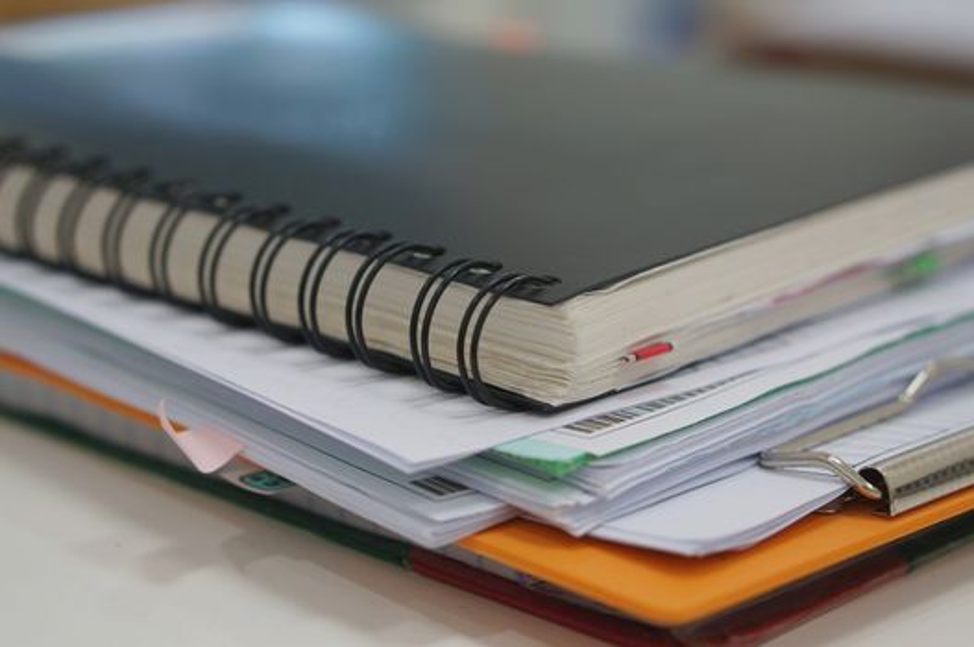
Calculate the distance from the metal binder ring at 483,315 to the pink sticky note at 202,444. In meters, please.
0.06 m.
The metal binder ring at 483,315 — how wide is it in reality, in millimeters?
21 mm.
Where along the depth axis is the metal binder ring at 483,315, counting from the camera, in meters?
0.37 m.
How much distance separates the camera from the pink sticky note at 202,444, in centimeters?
39 cm.
